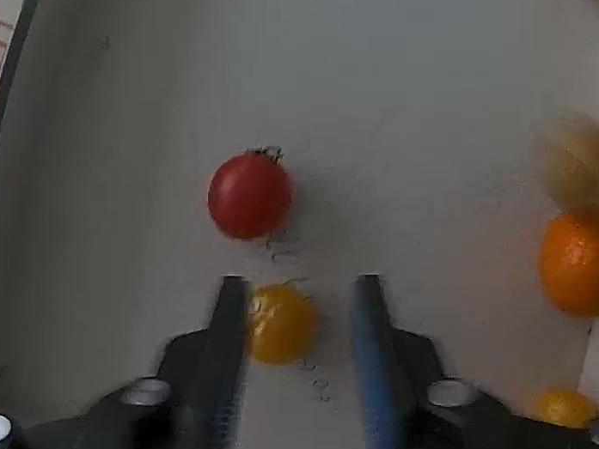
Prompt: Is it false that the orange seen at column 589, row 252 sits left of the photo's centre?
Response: yes

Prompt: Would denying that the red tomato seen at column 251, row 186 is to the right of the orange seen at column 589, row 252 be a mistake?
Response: no

